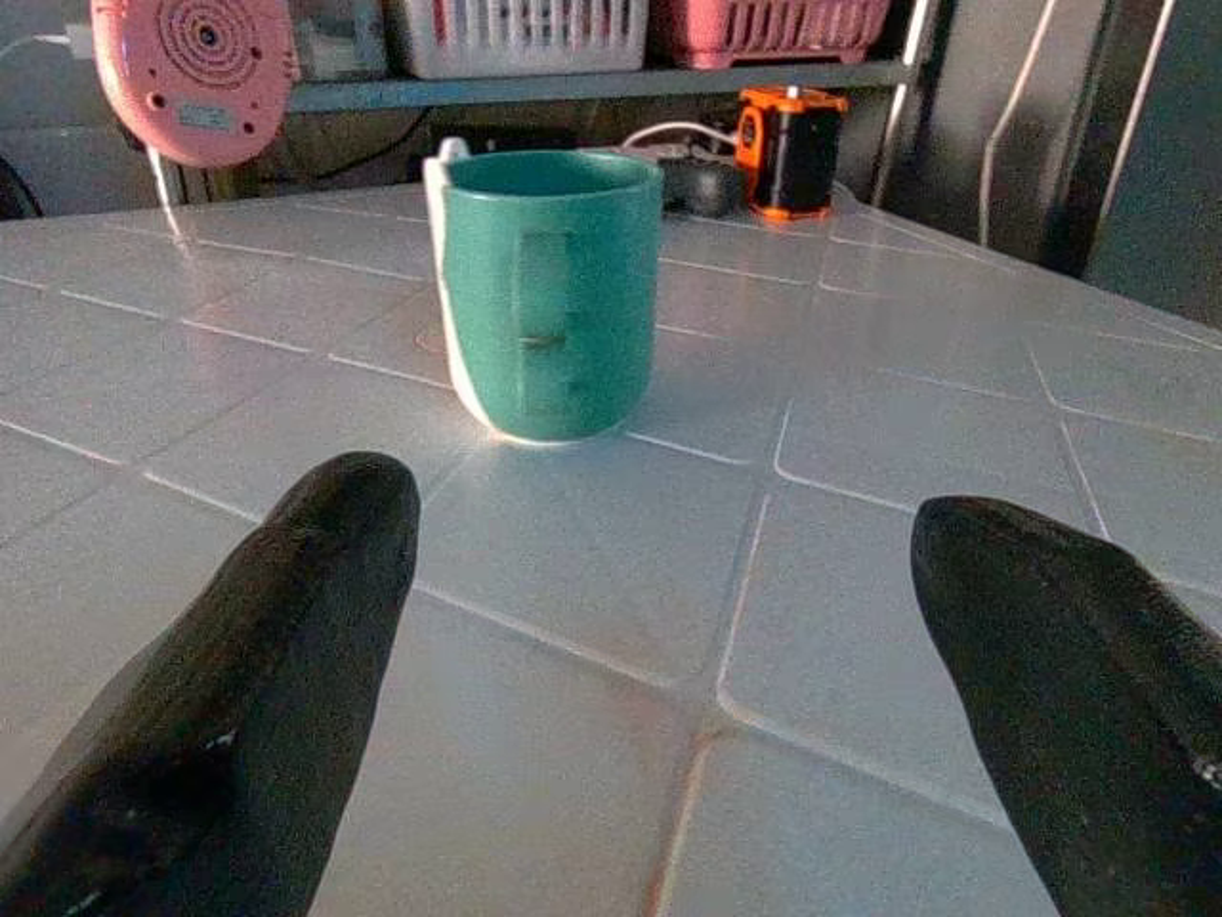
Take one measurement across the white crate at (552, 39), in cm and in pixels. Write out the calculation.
True span ≈ 22.6 cm
Endpoints: (392, 39), (644, 39)
Span in pixels = 644 - 392 = 252 px
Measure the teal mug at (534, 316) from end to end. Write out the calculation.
True span ≈ 11.3 cm
Endpoints: (526, 440), (545, 152)
Span in pixels = √((545 - 526)² + (440 - 152)²) = 289 px
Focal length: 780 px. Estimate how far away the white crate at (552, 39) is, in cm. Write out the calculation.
Depth = focal length · true span / span in pixels = 780 · 22.6 / 252 = 70.0 cm
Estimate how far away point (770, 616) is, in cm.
21.6
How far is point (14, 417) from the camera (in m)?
0.316
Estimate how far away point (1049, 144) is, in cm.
75.5
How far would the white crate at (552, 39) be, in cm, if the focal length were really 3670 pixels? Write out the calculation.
Depth = focal length · true span / span in pixels = 3670 · 22.6 / 252 = 329.1 cm
